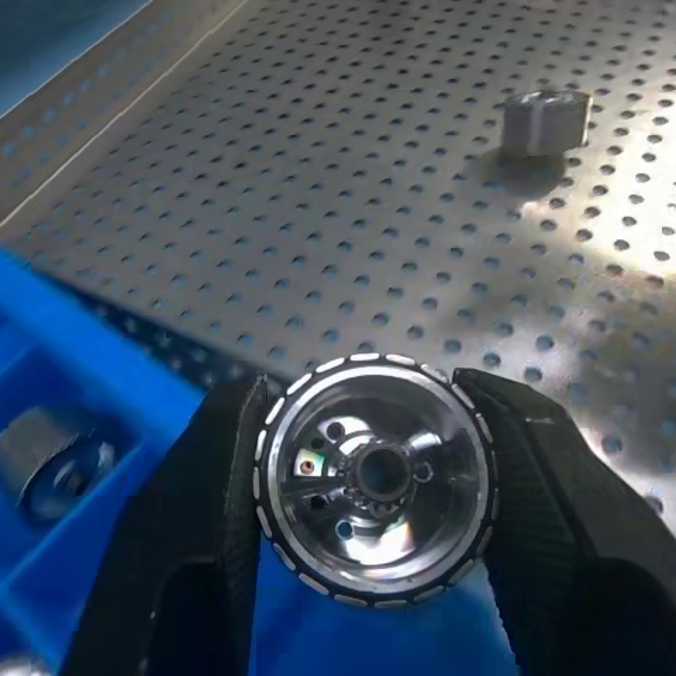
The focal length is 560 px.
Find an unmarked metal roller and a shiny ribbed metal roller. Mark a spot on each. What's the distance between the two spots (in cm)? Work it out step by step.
Unmarked metal roller: pixel (55, 451), depth: about 16.5 cm
Shiny ribbed metal roller: pixel (375, 482), depth: about 8.8 cm
Offset in the image plane: about 8.6 cm
Depth offset = 16.5 - 8.8 = 7.7 cm
Distance = sqrt(offset in the image plane^2 + depth offset^2) = sqrt(8.6^2 + 7.7^2) = 11.5 cm
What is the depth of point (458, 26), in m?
0.339
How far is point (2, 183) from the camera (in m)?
0.287
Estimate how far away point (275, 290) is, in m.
0.241
